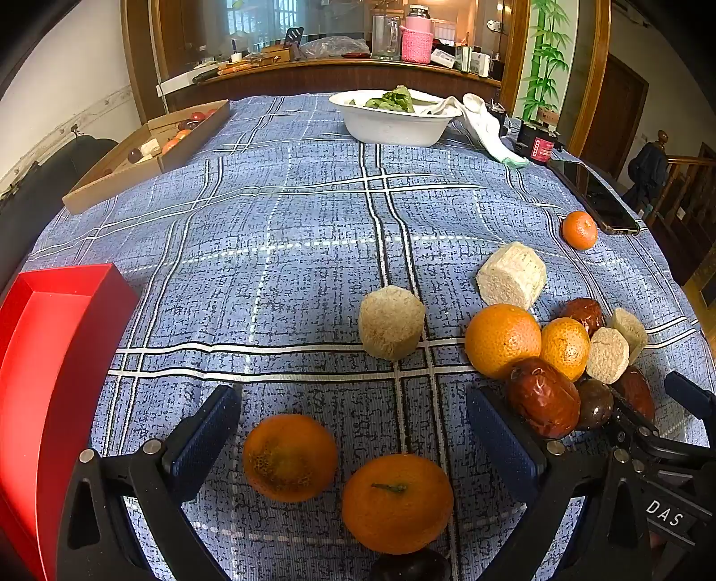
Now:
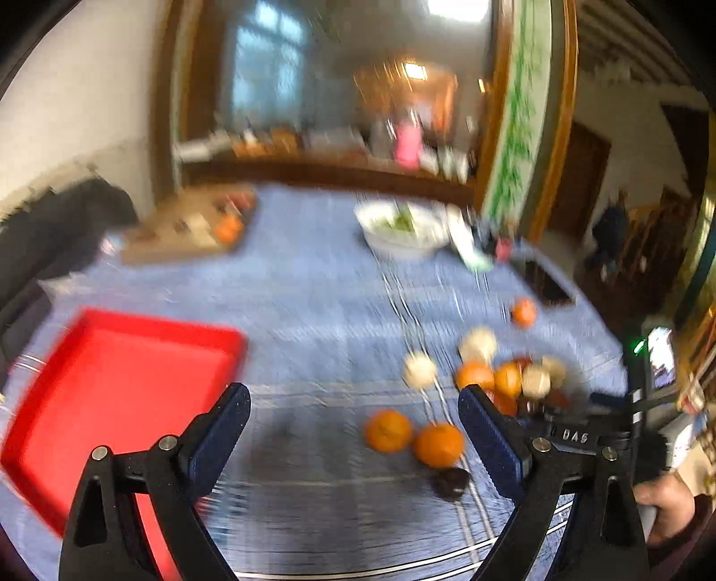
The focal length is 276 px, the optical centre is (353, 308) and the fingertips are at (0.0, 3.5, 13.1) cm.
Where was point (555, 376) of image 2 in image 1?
[632, 344]
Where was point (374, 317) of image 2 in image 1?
[332, 229]
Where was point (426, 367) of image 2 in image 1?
[407, 315]
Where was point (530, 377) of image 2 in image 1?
[601, 346]
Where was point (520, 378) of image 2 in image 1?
[587, 347]
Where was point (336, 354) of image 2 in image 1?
[249, 290]
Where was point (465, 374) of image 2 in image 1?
[488, 328]
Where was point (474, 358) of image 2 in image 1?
[505, 299]
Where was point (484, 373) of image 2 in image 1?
[524, 329]
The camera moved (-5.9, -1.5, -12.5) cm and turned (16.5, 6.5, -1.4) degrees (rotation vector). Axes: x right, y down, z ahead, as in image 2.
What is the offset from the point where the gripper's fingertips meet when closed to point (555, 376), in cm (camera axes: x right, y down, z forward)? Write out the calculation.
Match in image 1: (632, 344)
Lens distortion: too large to triangulate
Depth by eye ≈ 23.4 cm
Right of the camera ≈ 22.0 cm
Down from the camera ≈ 7.5 cm
Offset = (right, down, depth) - fingertips = (22.0, 7.5, 23.4) - (0.0, 3.5, 13.1) = (22.0, 4.0, 10.3) cm
If I closed now, would that point be between the fingertips? no
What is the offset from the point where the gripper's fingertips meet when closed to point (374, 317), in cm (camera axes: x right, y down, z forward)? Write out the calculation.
Match in image 1: (332, 229)
Lens distortion: small
With the camera's turn undone = (332, 229) rotated by (-16.5, -6.5, 1.4) degrees = (302, 309)
Parallax in x = 302 - 374 = -72 px
Pixels from centre = 302 - 353 = -51 px
Depth = (focal length * move right - pixels from centre * move ahead) / parallax = (276 * (-5.9) - (-51) * (-12.5)) / (-72) = (-1628.4 - 637.5) / (-72) = -2265.9 / (-72) = 31.5 cm
Right of the camera = (x - centre x) * depth / focal length = (374 - 353) * 31.5 / 276 = 2.4 cm
Down from the camera = (y - centre y) * depth / focal length = (317 - 308) * 31.5 / 276 = 1.0 cm
Offset = (right, down, depth) - fingertips = (2.4, 1.0, 31.5) - (0.0, 3.5, 13.1) = (2.4, -2.5, 18.4) cm
If I closed now, would that point be between the fingertips? no
